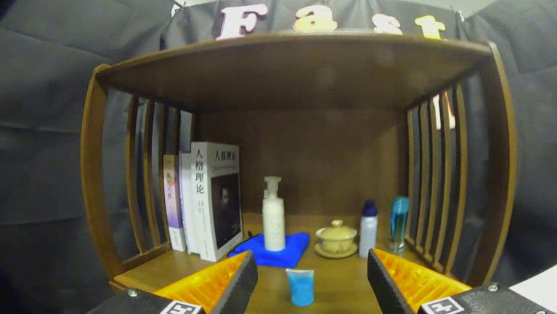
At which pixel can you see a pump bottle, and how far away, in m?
(273, 213), 0.459 m

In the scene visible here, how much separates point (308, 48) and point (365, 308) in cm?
38.3

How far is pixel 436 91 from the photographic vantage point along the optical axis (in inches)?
13.15

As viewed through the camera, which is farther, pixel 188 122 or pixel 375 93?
pixel 188 122

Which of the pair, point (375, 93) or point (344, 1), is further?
point (344, 1)

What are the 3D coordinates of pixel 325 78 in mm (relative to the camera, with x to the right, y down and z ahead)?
(67, -133, 327)

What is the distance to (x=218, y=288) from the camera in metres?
0.103

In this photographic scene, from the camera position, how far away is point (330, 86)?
1.195 ft

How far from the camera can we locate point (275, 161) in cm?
56.4

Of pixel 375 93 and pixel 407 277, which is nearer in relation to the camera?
pixel 407 277

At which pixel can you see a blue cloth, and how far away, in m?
[291, 251], 0.436 m

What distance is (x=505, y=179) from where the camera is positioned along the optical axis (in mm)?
157

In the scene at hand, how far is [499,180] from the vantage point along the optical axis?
0.547 feet

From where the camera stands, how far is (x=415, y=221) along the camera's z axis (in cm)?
43.3

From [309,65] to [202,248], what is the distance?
41.0 centimetres

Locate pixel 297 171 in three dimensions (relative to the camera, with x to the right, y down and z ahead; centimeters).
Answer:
(4.4, 4.0, 55.5)

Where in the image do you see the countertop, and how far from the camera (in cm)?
(338, 310), 25.0 cm

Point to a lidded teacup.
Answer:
(335, 238)

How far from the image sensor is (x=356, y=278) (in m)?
0.336

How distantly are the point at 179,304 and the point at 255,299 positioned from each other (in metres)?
0.278

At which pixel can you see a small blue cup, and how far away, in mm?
(301,287), 275 mm

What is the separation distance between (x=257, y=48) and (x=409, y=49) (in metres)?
0.167
